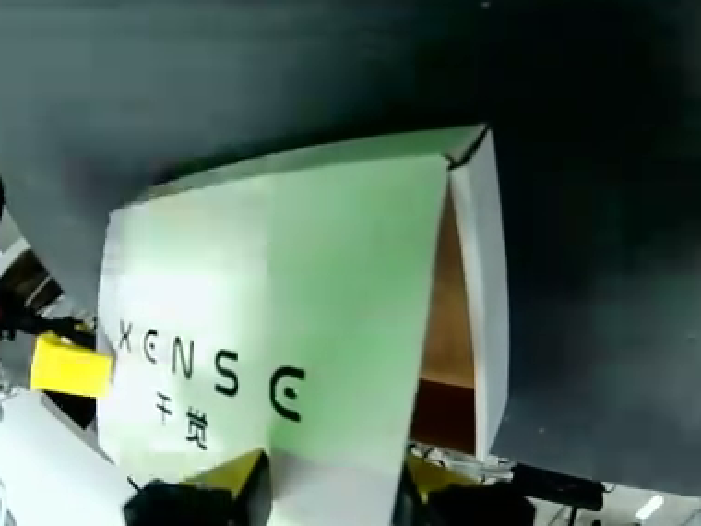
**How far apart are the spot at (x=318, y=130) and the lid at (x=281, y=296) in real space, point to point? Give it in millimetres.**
Roughly 71 millimetres

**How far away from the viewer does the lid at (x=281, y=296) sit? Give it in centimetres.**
Roughly 11 centimetres

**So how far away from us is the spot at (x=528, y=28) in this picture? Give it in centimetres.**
Roughly 9 centimetres

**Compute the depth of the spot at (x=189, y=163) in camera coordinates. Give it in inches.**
Roughly 8 inches

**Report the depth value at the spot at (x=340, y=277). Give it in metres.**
Roughly 0.10 metres

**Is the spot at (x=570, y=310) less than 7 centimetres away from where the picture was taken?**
No

